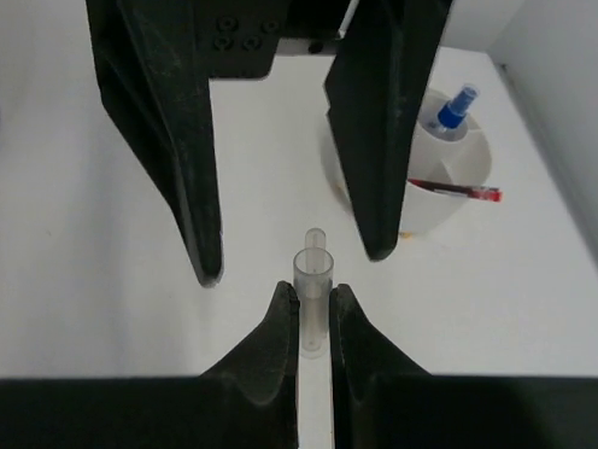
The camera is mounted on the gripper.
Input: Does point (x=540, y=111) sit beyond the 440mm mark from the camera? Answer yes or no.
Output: Yes
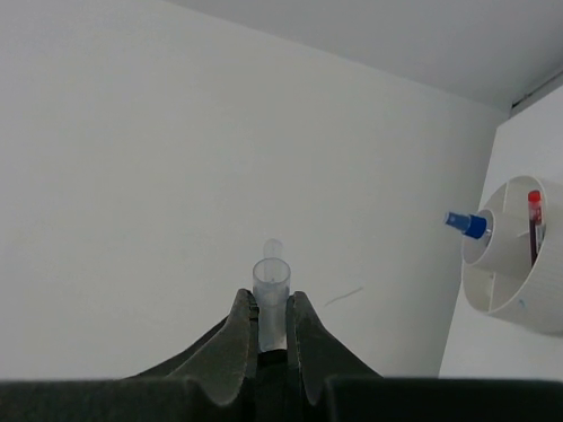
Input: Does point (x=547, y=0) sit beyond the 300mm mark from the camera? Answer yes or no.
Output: Yes
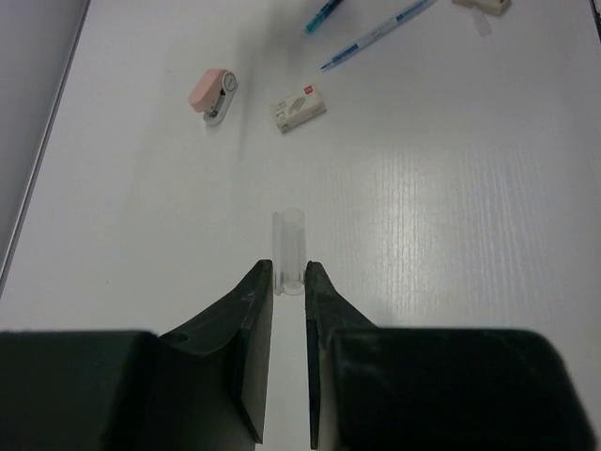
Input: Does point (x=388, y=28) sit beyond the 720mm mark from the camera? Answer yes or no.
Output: No
